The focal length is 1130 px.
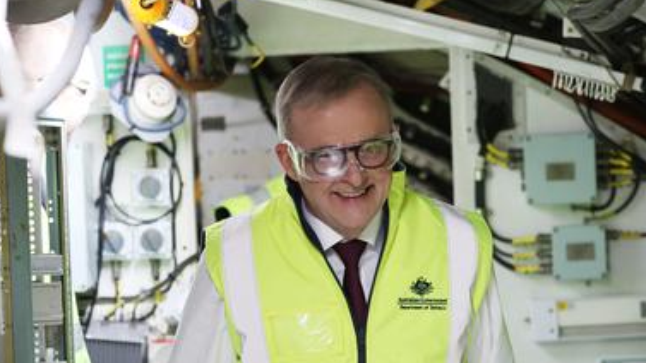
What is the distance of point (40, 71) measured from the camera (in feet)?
7.70

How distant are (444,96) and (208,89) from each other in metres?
1.53

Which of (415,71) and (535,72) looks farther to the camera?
(415,71)

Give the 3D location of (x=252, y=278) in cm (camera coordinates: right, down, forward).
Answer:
(-17, 23, 273)

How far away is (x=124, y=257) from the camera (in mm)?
5515

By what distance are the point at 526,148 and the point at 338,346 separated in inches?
85.9

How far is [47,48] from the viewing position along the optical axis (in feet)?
7.62

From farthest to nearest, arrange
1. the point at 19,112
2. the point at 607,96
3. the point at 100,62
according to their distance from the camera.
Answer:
the point at 100,62 → the point at 607,96 → the point at 19,112

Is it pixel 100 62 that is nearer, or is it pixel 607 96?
pixel 607 96

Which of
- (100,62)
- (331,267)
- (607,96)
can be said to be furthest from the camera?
(100,62)

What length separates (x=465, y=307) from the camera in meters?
2.73

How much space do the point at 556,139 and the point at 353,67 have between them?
1916mm

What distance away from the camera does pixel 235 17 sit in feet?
16.2

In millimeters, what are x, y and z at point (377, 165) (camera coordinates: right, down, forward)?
(134, -40, 2755)

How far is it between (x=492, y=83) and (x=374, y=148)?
2.04 metres

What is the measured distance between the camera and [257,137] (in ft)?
19.2

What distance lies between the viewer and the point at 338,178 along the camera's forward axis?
8.98ft

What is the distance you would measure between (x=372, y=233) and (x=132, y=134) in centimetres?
294

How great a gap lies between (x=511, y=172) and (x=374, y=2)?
38.1 inches

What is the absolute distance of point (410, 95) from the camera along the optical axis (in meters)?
6.37

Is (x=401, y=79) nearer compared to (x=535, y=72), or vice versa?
(x=535, y=72)

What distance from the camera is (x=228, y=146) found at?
588cm

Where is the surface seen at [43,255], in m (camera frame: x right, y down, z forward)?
(-0.76, 0.20, 3.06)
